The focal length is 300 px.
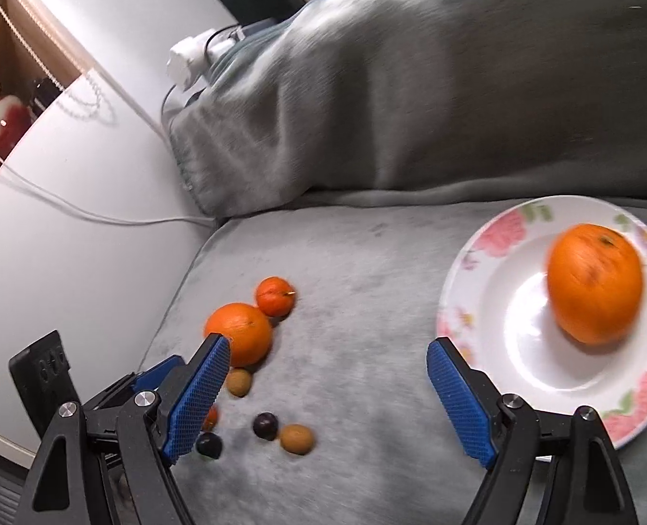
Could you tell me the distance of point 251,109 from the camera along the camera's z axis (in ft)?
0.88

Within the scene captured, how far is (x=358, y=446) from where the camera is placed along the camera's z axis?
7.20 inches

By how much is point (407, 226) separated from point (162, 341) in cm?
39.1

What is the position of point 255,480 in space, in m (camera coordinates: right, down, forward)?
(-0.059, 0.188, 0.200)

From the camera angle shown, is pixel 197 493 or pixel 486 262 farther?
pixel 197 493

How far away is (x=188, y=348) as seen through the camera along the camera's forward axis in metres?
0.36

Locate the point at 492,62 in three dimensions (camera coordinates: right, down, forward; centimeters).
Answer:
(11.1, -13.2, 13.9)

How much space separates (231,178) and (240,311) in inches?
8.85

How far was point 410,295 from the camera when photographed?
235 millimetres

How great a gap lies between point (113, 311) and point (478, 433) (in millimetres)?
502

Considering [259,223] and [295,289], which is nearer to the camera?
[295,289]

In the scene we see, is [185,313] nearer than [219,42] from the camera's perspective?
No

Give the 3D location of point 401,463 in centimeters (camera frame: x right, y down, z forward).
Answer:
(5.2, 13.4, 15.9)

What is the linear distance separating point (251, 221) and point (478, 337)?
0.38 meters

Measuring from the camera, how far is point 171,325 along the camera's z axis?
1.379 feet

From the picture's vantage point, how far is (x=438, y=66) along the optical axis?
0.16 metres

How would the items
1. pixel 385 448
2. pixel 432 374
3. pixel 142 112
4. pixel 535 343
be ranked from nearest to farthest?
pixel 432 374 → pixel 535 343 → pixel 385 448 → pixel 142 112

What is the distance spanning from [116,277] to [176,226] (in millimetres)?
140

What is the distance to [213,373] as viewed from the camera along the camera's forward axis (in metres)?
0.10

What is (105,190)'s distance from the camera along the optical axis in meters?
0.36

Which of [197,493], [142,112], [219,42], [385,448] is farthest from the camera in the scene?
[142,112]

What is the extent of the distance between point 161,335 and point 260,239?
0.23 m

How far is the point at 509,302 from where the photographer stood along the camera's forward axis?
6.95 inches
